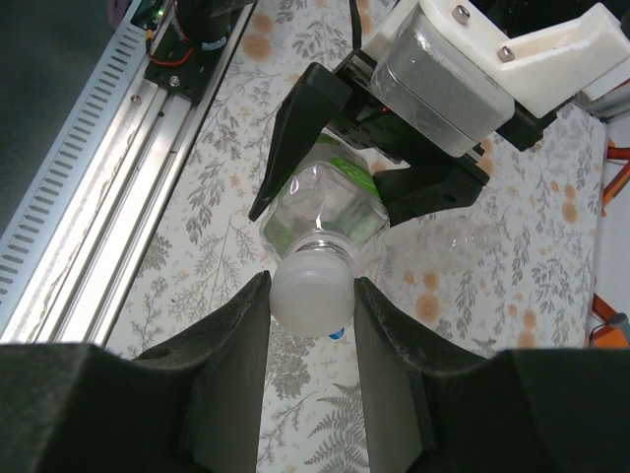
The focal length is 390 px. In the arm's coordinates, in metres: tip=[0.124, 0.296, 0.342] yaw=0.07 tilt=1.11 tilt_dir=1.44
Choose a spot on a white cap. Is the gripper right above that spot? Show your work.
White cap: at (310, 288)
Where the gripper would land: (312, 284)
Gap right in the picture ≈ -0.005 m
Gap up in the picture ≈ -0.002 m
Picture right, in the arm's axes = (cos(yaw), sin(yaw)) = (cos(0.07), sin(0.07)) = (0.998, 0.070)
Picture up, in the arm's axes = (-sin(yaw), cos(yaw)) = (-0.070, 0.998)
Move = gap right × picture right + gap up × picture up = -0.005 × (0.998, 0.070) + (-0.002) × (-0.070, 0.998) = (-0.005, -0.002) m
Goal = tip + move = (0.124, 0.296) + (-0.005, -0.002) = (0.119, 0.294) m
Length of the move = √((-0.005)² + (-0.002)²) = 0.005 m
Lined up (within 0.02 m)? 0.005 < 0.02, so yes
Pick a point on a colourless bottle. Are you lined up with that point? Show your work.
Colourless bottle: at (461, 237)
Where the gripper would land: (312, 284)
Gap right in the picture ≈ 0.256 m
Gap up in the picture ≈ 0.073 m
Picture right, in the arm's axes = (cos(yaw), sin(yaw)) = (cos(0.07), sin(0.07)) = (0.998, 0.070)
Picture up, in the arm's axes = (-sin(yaw), cos(yaw)) = (-0.070, 0.998)
Move = gap right × picture right + gap up × picture up = 0.256 × (0.998, 0.070) + 0.073 × (-0.070, 0.998) = (0.250, 0.091) m
Goal = tip + move = (0.124, 0.296) + (0.250, 0.091) = (0.374, 0.387) m
Length of the move = √(0.250² + 0.091²) = 0.266 m
Lined up (within 0.02 m)? 0.266 ≥ 0.02, so no
